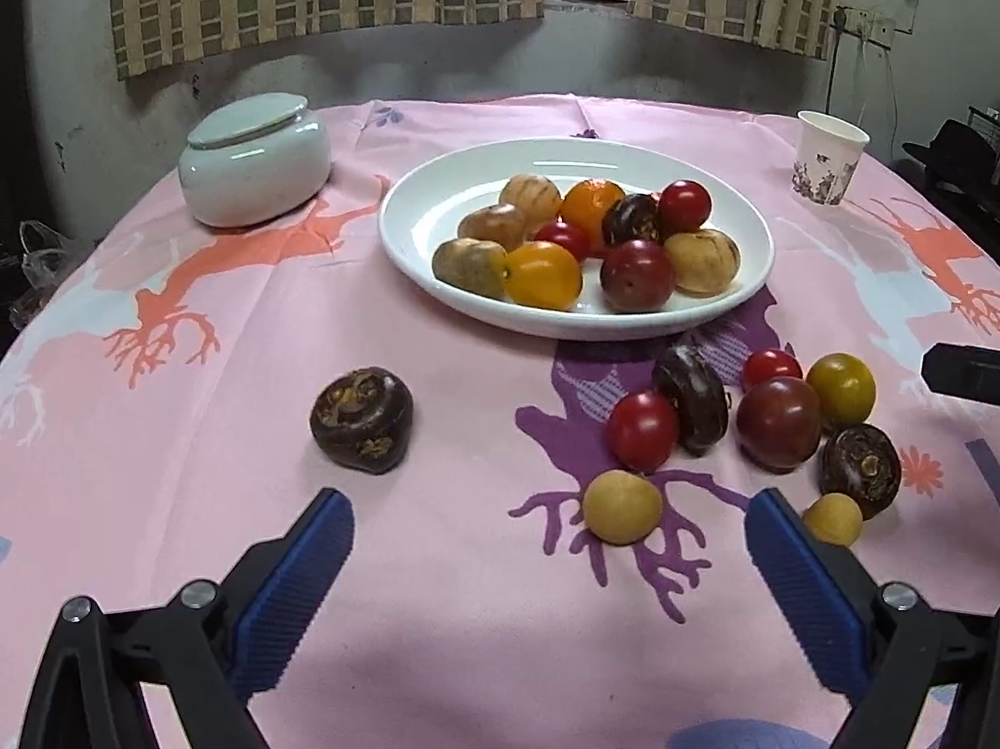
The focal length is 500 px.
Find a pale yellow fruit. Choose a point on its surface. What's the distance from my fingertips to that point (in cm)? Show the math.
Where the fingertips would meet: at (546, 479), depth ≈ 13.1 cm
Pale yellow fruit: at (621, 507), depth ≈ 16.7 cm
Ahead = object depth − fingertip depth = 16.7 − 13.1 = 3.6 cm
Right of the fingertips ≈ 2.6 cm
Down from the fingertips ≈ 2.0 cm
Distance = √(ahead² + right² + down²) = √(3.6² + 2.6² + 2.0²) = 4.9 cm
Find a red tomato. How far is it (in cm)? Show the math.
Location: (643, 429)
Edge pixels: (614, 459), (670, 403)
Size in the image = √((670 − 614)² + (459 − 403)²) = 79 px
Real size ≈ 3.2 cm
Distance from the camera = focal length × real size ÷ size in the image = 500 × 3.2 ÷ 79 = 20.3 cm
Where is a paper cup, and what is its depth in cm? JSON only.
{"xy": [831, 158], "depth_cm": 36.7}
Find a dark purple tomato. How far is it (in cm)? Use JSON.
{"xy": [779, 422], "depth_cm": 18.5}
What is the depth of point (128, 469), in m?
0.168
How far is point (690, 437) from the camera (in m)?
0.194
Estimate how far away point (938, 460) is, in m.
0.203
